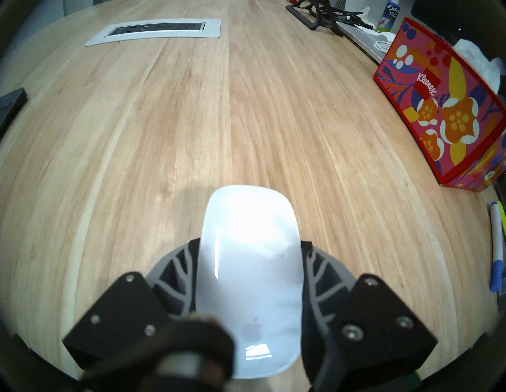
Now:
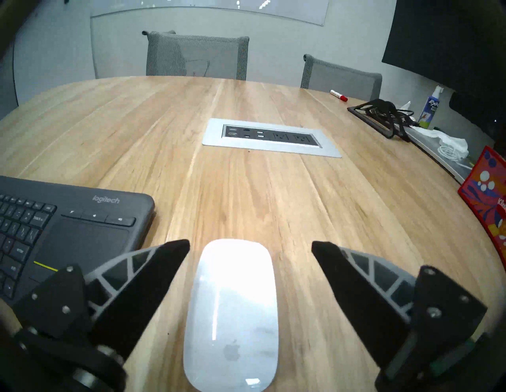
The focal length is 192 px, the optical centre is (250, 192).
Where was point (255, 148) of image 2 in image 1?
[127, 39]
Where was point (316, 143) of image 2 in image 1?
[200, 28]
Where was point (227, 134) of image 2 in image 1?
[112, 34]
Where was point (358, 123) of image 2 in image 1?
[283, 17]
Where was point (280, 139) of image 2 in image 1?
[160, 29]
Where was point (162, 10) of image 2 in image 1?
out of view
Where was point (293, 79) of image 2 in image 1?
out of view
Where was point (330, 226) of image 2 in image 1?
[139, 86]
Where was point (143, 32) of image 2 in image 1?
out of view
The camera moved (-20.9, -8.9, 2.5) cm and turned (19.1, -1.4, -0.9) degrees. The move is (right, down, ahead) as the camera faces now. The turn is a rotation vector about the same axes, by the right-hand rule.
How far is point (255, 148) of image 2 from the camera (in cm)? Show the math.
Same point in image 1: (127, 39)
Lens distortion: too large to triangulate
Depth by eye ≈ 32.1 cm
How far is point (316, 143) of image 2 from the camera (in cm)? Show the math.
Same point in image 1: (200, 28)
Lens distortion: too large to triangulate
Depth by eye ≈ 36.9 cm
